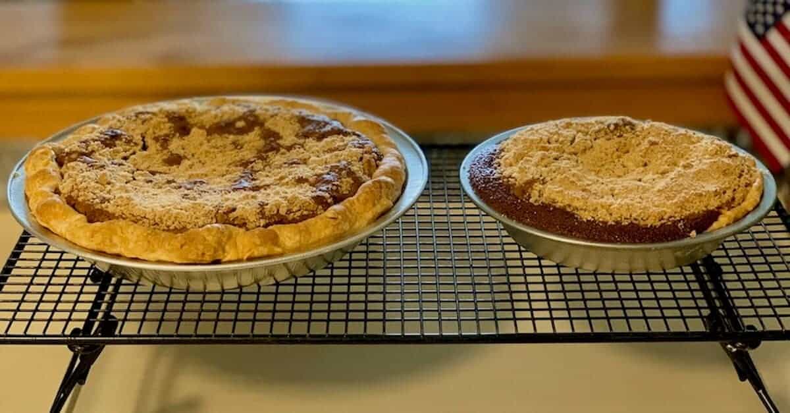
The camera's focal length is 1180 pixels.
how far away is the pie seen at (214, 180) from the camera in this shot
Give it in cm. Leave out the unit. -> 73.9
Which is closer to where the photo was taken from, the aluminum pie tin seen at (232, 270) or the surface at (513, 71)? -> aluminum pie tin seen at (232, 270)
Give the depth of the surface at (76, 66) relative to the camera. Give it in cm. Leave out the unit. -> 105.4
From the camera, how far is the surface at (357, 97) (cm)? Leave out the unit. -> 108.1
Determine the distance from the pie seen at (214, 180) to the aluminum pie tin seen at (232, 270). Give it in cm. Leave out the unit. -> 9.8
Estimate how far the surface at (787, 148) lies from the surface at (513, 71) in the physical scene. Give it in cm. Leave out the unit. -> 24.9
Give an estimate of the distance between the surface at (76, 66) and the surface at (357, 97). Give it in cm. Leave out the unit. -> 25.3
